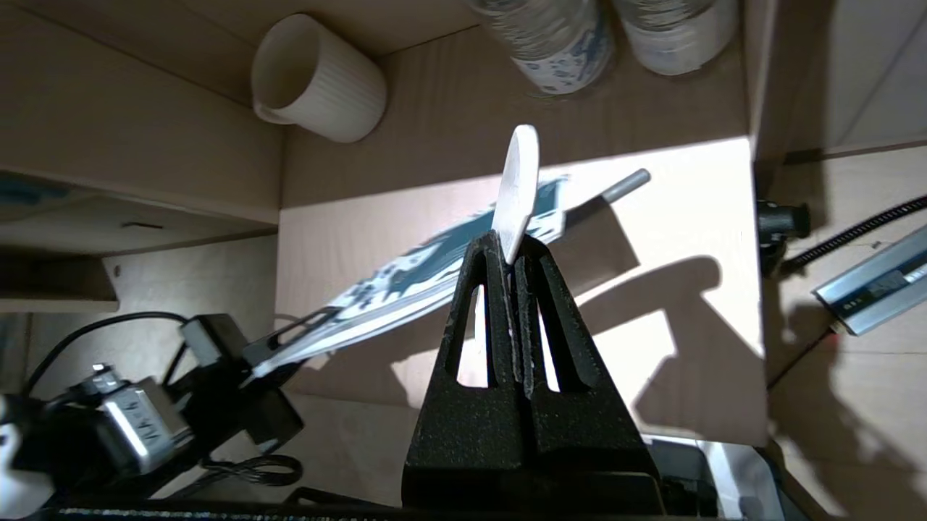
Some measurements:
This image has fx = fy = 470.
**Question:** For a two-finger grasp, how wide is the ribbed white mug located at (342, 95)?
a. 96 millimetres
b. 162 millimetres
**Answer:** a

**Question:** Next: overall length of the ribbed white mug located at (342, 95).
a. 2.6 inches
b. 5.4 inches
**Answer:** b

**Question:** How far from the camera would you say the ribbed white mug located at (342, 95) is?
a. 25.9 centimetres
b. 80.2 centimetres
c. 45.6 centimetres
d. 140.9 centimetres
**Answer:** c

